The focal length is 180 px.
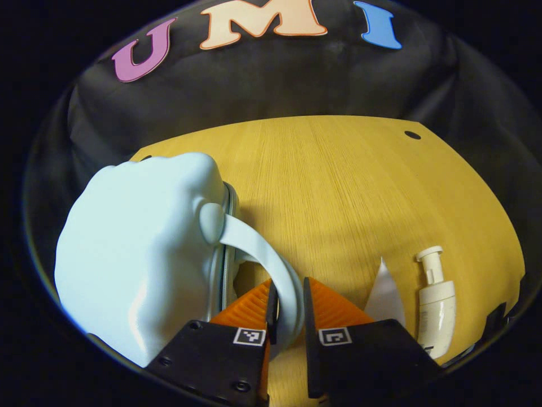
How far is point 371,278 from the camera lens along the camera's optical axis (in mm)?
171

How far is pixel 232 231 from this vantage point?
14.5 cm

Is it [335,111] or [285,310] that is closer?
[285,310]

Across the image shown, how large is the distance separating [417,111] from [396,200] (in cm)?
53.8

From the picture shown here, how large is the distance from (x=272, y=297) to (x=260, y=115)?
0.56m

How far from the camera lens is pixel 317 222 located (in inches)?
9.38

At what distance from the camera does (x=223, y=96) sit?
1.460ft

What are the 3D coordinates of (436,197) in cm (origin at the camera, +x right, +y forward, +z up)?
(29.6, 22.5, 1.4)

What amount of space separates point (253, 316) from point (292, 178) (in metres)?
0.26

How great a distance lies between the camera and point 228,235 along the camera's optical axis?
14.3cm

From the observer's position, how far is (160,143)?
55.9 centimetres

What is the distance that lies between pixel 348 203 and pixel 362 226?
0.05 metres

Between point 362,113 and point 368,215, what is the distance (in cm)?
46.2

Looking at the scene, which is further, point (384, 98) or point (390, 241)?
point (384, 98)

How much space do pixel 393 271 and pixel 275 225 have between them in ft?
0.57

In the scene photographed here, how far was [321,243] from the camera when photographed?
0.709 ft

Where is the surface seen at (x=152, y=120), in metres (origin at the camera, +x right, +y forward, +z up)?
(-0.440, 0.484, 0.335)

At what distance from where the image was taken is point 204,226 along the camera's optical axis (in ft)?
0.44

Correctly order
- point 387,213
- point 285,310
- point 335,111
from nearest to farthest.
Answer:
point 285,310 → point 387,213 → point 335,111

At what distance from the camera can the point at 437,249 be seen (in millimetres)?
137

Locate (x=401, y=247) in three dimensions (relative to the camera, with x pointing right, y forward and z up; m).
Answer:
(0.171, 0.187, -0.067)

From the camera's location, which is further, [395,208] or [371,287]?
[395,208]

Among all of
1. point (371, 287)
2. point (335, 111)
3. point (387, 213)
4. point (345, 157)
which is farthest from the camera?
point (335, 111)
